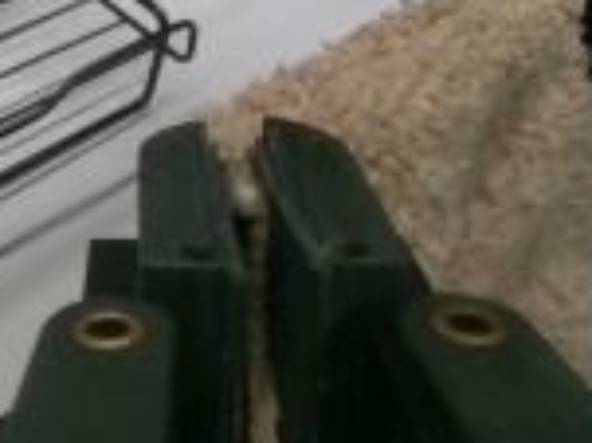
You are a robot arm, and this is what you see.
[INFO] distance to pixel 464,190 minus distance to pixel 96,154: -0.159 metres
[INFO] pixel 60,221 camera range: 0.290 metres
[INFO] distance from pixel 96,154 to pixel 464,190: 0.192 metres
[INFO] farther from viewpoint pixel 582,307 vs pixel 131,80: pixel 131,80
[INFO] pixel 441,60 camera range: 0.148 metres
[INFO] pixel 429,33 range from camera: 0.155 metres
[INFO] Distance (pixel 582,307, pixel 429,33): 0.073 metres
